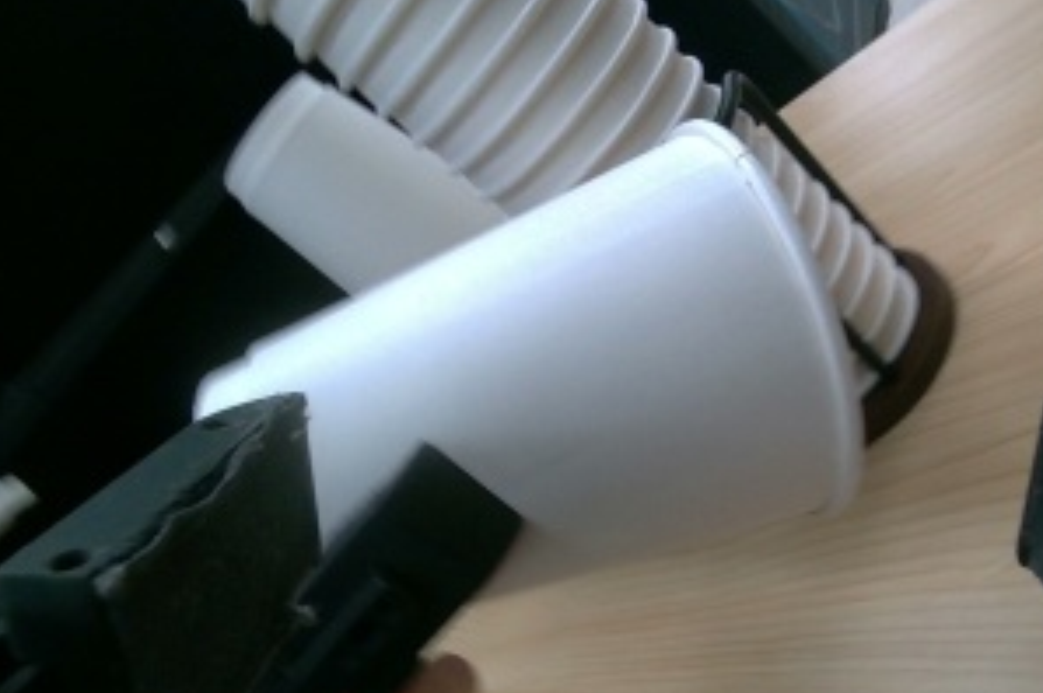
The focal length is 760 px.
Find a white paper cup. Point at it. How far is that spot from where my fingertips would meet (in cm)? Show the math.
Where the fingertips would meet: at (663, 425), depth ≈ 11.2 cm
White paper cup: at (607, 355), depth ≈ 13.1 cm
Forward = object depth - fingertip depth = 13.1 - 11.2 = 1.9 cm
Right of the fingertips ≈ -0.8 cm
Down from the fingertips ≈ -1.1 cm
Straight-line distance = √(forward² + right² + down²) = √(1.9² + (-0.8)² + (-1.1)²) = 2.3 cm
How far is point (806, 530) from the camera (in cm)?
29.8
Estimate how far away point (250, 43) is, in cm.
123.8
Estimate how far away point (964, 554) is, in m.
0.24
